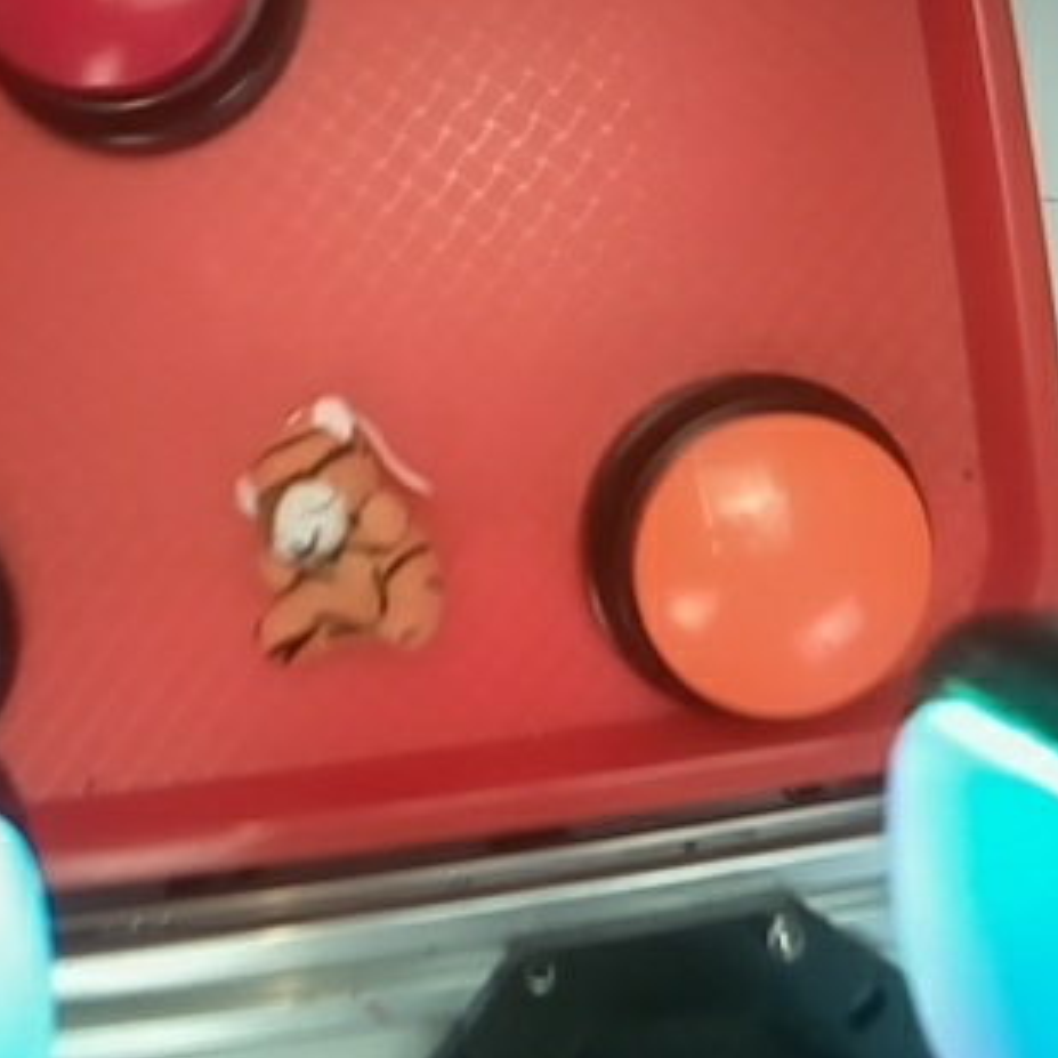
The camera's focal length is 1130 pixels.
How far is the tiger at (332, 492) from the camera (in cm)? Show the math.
Real size ≈ 5.8 cm
Edges: (321, 402), (352, 640)
Size in the image = sqrt((352 - 321)^2 + (640 - 402)^2) = 240 px
Depth = focal length * real size / size in the image = 1130 * 5.8 / 240 = 27.3 cm
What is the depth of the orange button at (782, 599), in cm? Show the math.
Real size ≈ 7.1 cm
Edges: (782, 416), (782, 717)
Size in the image = 717 - 416 = 301 px
Depth = focal length * real size / size in the image = 1130 * 7.1 / 301 = 26.7 cm
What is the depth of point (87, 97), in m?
0.269
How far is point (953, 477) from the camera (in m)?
0.294
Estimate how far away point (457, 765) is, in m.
0.291
